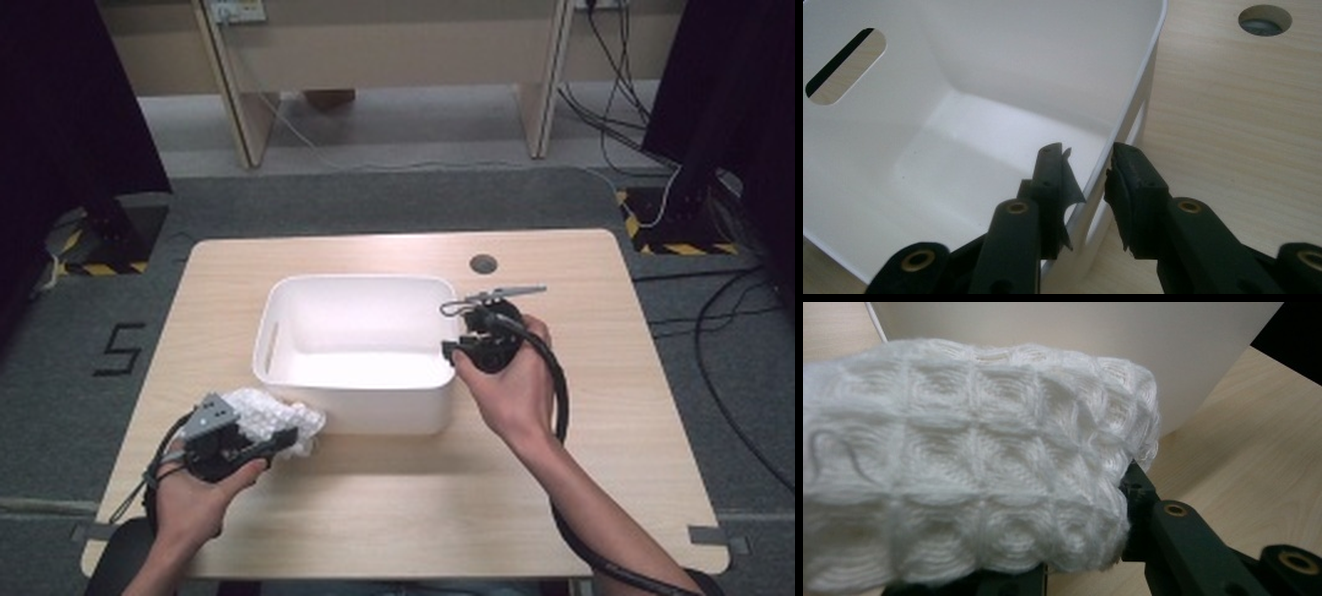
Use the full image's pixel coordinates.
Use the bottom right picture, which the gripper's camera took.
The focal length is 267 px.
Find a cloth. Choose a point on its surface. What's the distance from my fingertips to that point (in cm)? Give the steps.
Where the fingertips would meet: pixel (1084, 466), depth ≈ 11.4 cm
Cloth: pixel (973, 461), depth ≈ 5.4 cm
Ahead = object depth - fingertip depth = 5.4 - 11.4 = -6.0 cm
Right of the fingertips ≈ -2.7 cm
Down from the fingertips ≈ -0.5 cm
Total distance = √(ahead² + right² + down²) = √((-6.0)² + (-2.7)² + (-0.5)²) = 6.6 cm
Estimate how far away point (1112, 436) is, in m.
0.074
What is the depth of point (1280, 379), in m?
0.423
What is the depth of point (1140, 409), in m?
0.079
